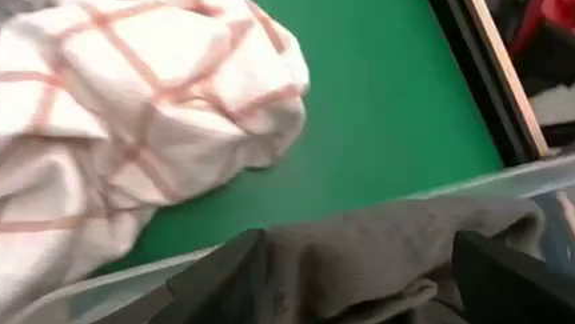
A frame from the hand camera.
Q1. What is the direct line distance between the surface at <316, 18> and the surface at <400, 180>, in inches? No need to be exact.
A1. Roughly 5 in.

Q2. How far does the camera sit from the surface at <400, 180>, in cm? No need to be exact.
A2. Maybe 30 cm.

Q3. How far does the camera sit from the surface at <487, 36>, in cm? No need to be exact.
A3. Roughly 31 cm from the viewpoint.

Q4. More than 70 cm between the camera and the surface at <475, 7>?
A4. No

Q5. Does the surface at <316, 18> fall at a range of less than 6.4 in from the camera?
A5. No

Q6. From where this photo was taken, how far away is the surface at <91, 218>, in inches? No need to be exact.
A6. Its depth is about 8 in.

